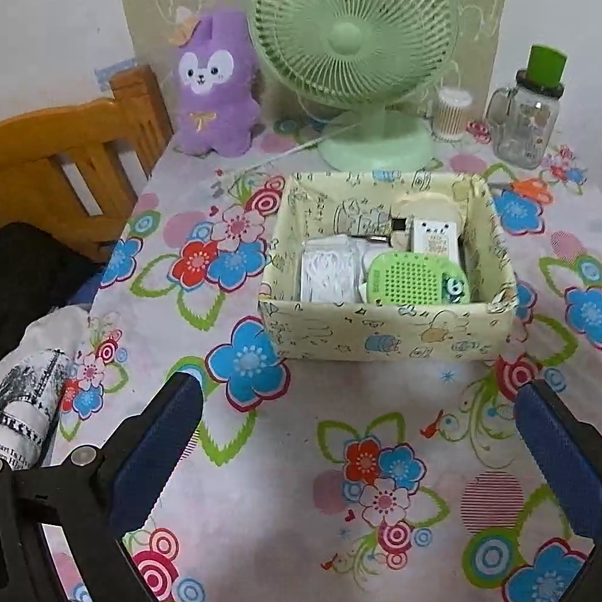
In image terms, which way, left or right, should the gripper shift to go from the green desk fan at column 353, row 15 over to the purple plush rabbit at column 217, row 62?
Left
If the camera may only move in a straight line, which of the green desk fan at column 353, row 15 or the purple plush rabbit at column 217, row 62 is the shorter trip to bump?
The green desk fan
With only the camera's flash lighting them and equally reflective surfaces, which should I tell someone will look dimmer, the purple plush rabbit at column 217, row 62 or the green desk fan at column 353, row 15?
The purple plush rabbit
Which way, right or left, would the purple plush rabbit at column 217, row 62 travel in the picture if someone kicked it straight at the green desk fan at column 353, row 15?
Right
